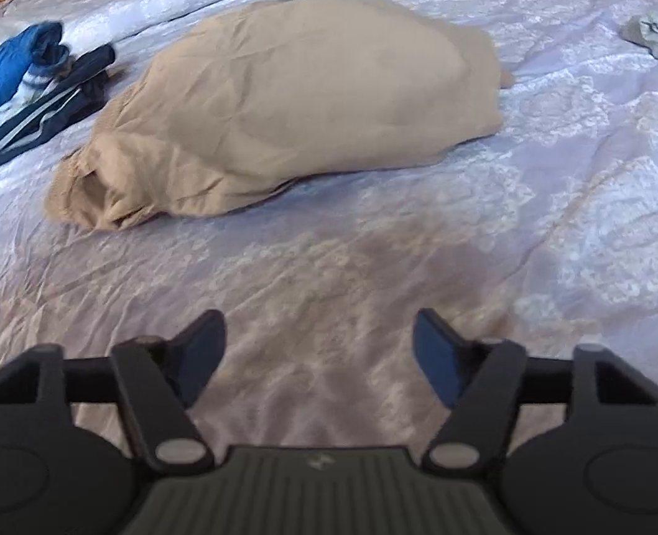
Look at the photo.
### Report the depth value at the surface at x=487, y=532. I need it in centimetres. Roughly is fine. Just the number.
5

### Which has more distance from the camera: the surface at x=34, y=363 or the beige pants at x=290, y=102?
beige pants at x=290, y=102

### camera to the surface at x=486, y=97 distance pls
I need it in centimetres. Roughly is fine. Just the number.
29

